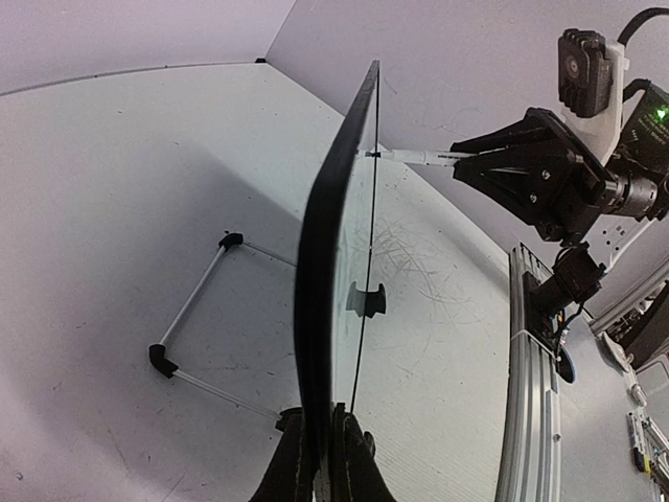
* **the spot at (440, 249) depth estimate:** 549 millimetres
* **Distance (the spot at (559, 177), the spot at (440, 249)):** 353 millimetres
* **the spot at (541, 309) depth value:** 551 millimetres
* **camera depth of the spot at (413, 85):** 691 millimetres
* **depth to the spot at (44, 197):** 247 millimetres
